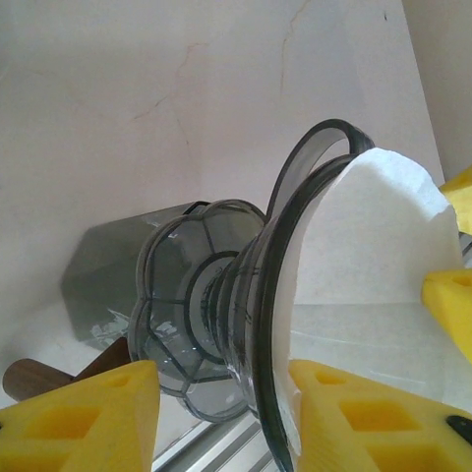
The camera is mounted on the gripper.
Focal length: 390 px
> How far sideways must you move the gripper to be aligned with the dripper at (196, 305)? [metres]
0.010 metres left.
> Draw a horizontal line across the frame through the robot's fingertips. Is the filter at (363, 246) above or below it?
Above.
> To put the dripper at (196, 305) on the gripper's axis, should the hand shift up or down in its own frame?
Down.
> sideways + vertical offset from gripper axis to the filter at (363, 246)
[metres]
0.052 metres right, 0.008 metres up.
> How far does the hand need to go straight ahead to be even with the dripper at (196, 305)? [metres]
0.063 metres.
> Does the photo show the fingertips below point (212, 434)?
No.
